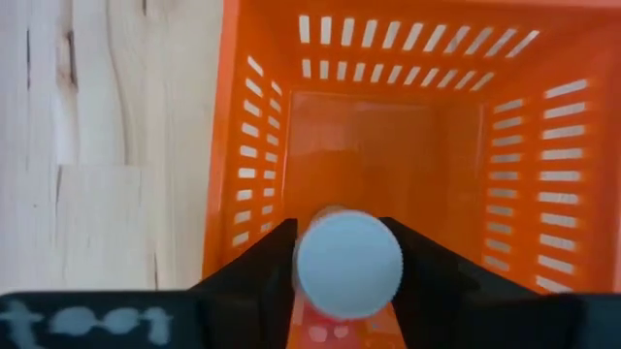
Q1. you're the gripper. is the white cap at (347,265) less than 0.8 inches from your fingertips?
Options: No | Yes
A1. No

